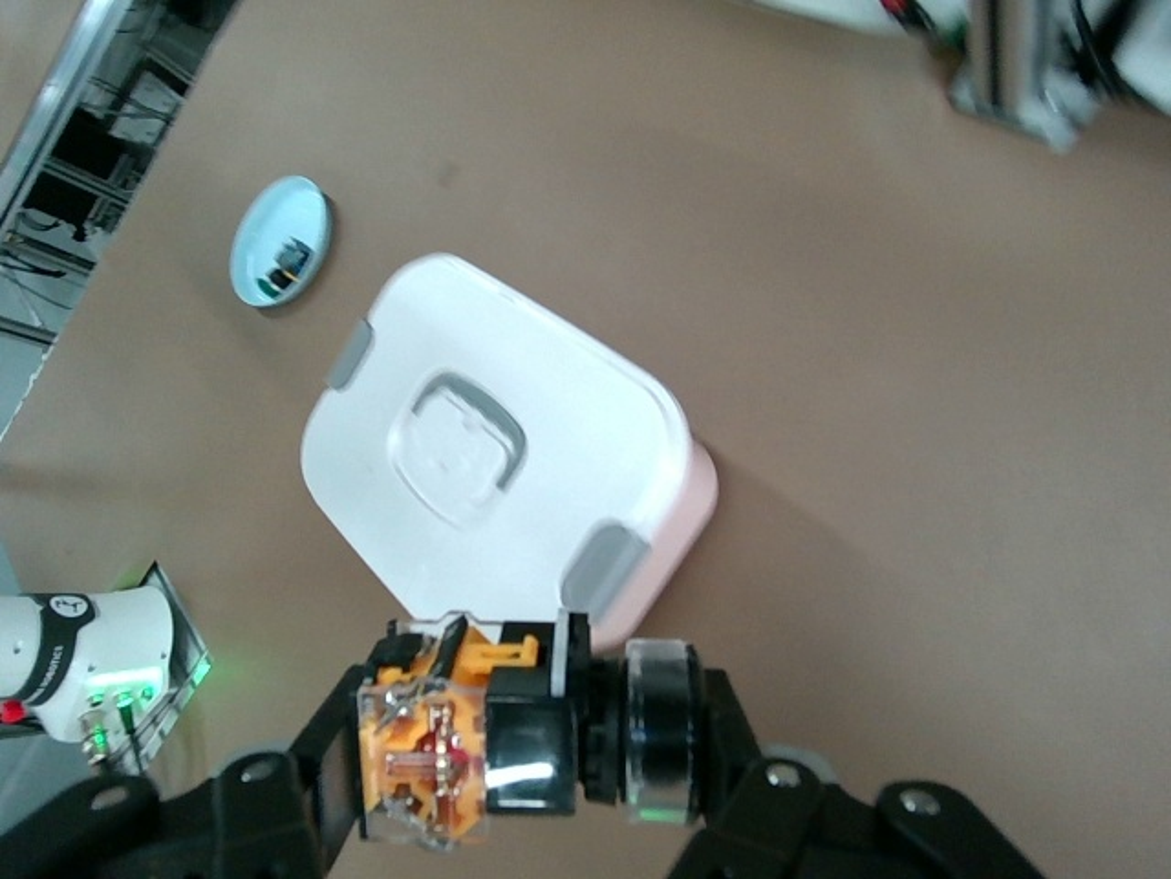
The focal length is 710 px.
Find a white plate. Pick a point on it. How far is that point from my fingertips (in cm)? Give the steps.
Where the fingertips would meet: at (543, 700), depth ≈ 16.4 cm
White plate: at (286, 224), depth ≈ 95.0 cm
Forward = object depth - fingertip depth = 95.0 - 16.4 = 78.6 cm
Right of the fingertips ≈ -39.9 cm
Down from the fingertips ≈ -35.5 cm
Total distance = √(forward² + right² + down²) = √(78.6² + (-39.9)² + (-35.5)²) = 95.0 cm
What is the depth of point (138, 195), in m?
1.218
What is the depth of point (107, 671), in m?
0.825
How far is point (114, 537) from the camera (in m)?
1.020
